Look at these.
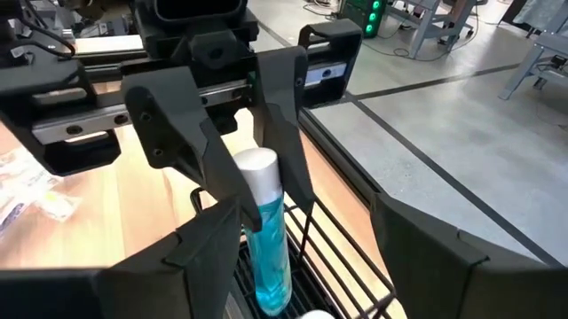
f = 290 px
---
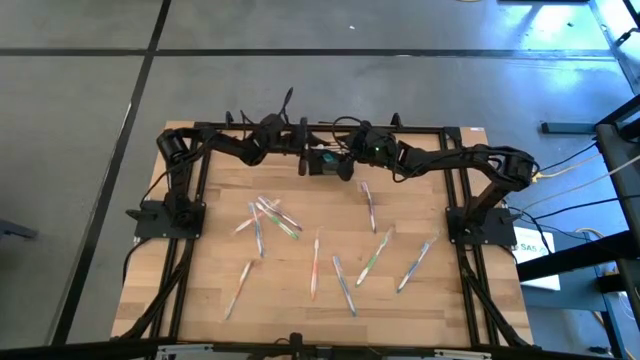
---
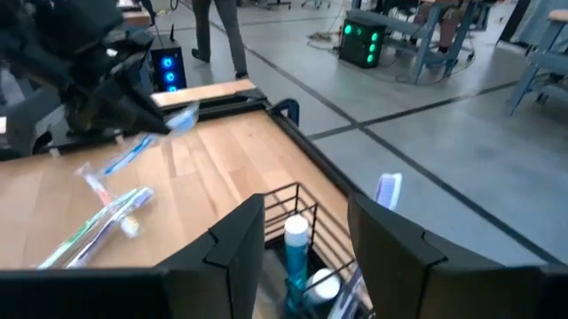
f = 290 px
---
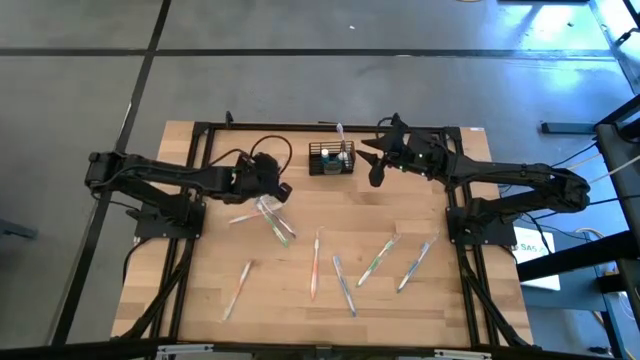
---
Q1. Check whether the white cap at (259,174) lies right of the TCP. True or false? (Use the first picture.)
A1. false

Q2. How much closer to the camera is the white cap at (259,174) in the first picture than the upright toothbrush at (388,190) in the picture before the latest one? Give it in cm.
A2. 10.0 cm

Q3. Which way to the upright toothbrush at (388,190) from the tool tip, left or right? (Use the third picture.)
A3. right

